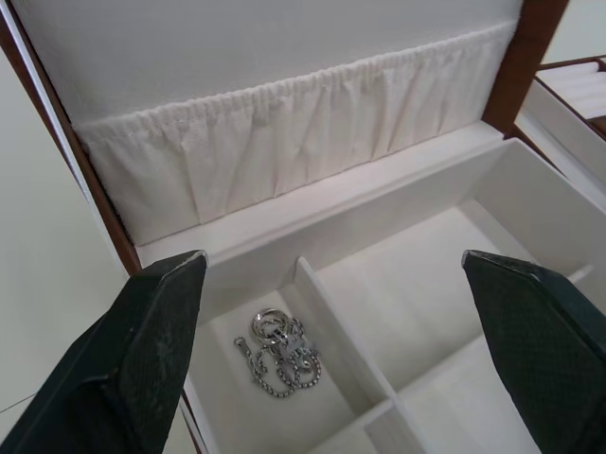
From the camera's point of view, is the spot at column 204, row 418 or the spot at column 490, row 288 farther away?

Farther: the spot at column 204, row 418

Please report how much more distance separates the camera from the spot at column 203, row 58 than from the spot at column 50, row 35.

The spot at column 203, row 58 is farther by 2.4 cm.

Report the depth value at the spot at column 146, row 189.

Estimated at 14.3 cm.

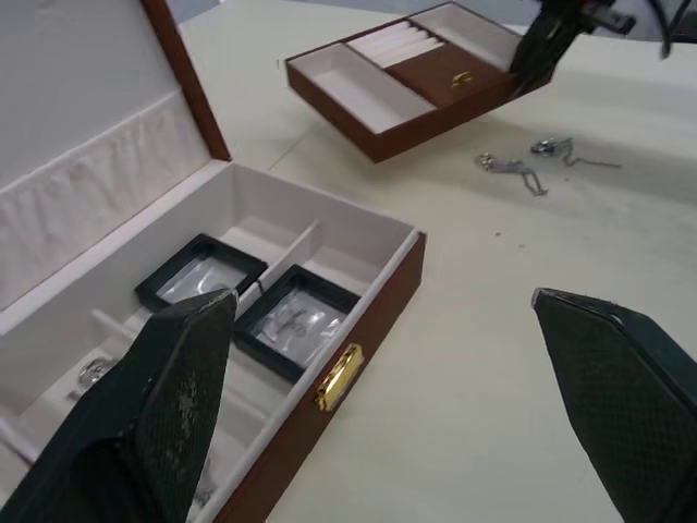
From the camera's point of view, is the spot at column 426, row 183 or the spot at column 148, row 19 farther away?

Farther: the spot at column 426, row 183

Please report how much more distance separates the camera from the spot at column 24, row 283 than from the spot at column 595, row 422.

The spot at column 24, row 283 is farther by 17.7 cm.

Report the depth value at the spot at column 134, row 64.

Estimated at 28.4 cm.

